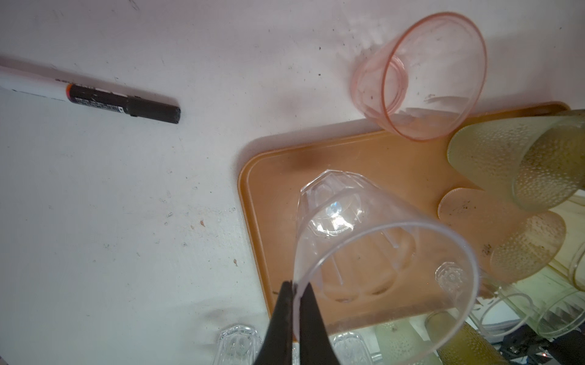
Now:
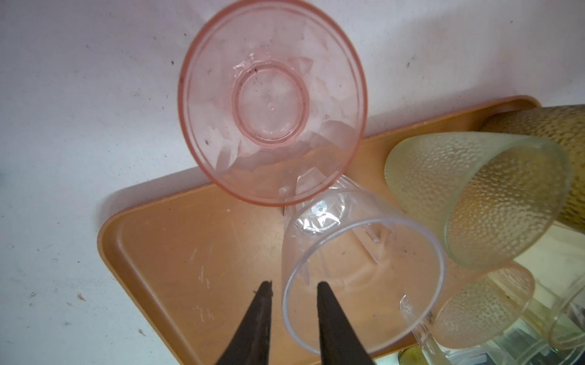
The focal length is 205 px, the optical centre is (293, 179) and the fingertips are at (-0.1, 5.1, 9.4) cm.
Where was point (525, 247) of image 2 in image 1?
[562, 200]
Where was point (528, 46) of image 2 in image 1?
[564, 66]
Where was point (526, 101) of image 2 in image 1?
[559, 106]
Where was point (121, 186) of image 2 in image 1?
[259, 135]
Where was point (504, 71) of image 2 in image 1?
[545, 83]
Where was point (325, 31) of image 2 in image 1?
[469, 40]
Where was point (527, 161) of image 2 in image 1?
[568, 140]
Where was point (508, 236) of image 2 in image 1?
[550, 194]
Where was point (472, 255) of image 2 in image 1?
[524, 204]
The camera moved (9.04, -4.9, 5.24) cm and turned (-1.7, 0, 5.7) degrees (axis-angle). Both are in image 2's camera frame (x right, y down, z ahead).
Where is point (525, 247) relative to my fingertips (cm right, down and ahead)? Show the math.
In image 1: (562, 200)
Lens distortion: small
Corrected for the turn = (562, 200) rotated by (1.7, 0, -5.7) degrees = (562, 167)
Disparity in y = 167 - 247 = -80 px
Pixels from centre = 167 - 179 = -12 px
Depth = (focal length · move down - pixels from centre · move ahead) / disparity = (205 · (-4.9) - (-12) · 5.24) / (-80) = (-1004.5 - (-62.88)) / (-80) = -941.62 / (-80) = 11.8 cm
Right of the camera ≈ 13.3 cm
Down from the camera ≈ 3.6 cm
From the fingertips = (right, down, depth) - fingertips = (13.3, 3.6, 11.8) - (-0.1, 5.1, 9.4) = (13.4, -1.5, 2.4) cm
Between the fingers? no
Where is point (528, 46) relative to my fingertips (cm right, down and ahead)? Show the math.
In image 1: (564, 66)
Lens distortion: small
Corrected for the turn = (564, 66) rotated by (1.7, 0, -5.7) degrees = (556, 31)
Disparity in x = 556 - 528 = 28 px
Pixels from centre = 556 - 293 = 263 px
Depth = (focal length · move right - pixels from centre · move ahead) / disparity = (205 · 9.04 - 263 · 5.24) / 28 = (1853.2 - 1378.12) / 28 = 475.08 / 28 = 17.0 cm
Right of the camera ≈ 19.5 cm
Down from the camera ≈ -10.3 cm
From the fingertips = (right, down, depth) - fingertips = (19.5, -10.3, 17.0) - (-0.1, 5.1, 9.4) = (19.6, -15.4, 7.6) cm
Between the fingers? no
